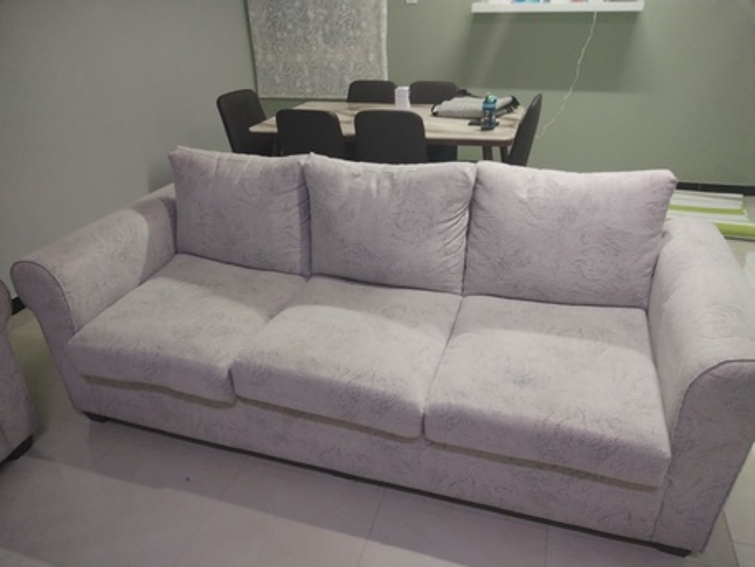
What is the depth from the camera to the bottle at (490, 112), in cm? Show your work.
Opposite edges: (489, 94), (489, 130)
Real size parallel to the image plane ≈ 24.2 cm
Apparent size = 130 - 94 = 36 px
Focal length ≈ 570 px
Distance = focal length * real size / apparent size = 570 * 24.2 / 36 = 383.2 cm
